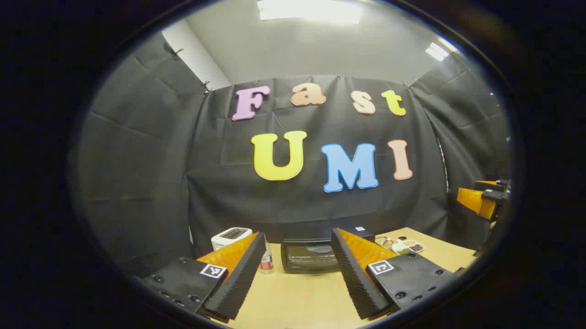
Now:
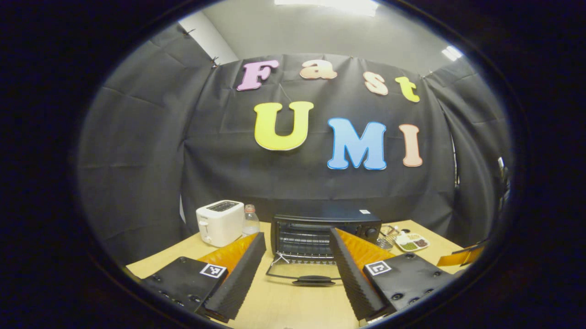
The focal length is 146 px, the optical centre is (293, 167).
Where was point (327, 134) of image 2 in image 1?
[321, 161]
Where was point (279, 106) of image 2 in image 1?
[274, 137]
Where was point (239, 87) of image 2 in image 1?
[234, 117]
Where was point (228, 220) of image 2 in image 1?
hidden
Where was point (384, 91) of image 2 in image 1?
[372, 109]
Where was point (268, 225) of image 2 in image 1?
[277, 246]
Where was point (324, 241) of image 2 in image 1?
[328, 255]
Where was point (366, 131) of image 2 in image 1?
[357, 153]
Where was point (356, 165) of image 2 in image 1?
[350, 186]
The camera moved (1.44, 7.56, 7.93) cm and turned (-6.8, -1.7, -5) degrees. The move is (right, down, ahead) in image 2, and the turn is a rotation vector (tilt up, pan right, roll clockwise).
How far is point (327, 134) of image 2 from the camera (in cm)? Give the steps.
Same point in image 1: (321, 161)
Lens distortion: too large to triangulate
Depth ≈ 78.8 cm
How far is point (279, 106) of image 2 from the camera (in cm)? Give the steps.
Same point in image 1: (274, 137)
Lens distortion: too large to triangulate
Depth ≈ 81.6 cm
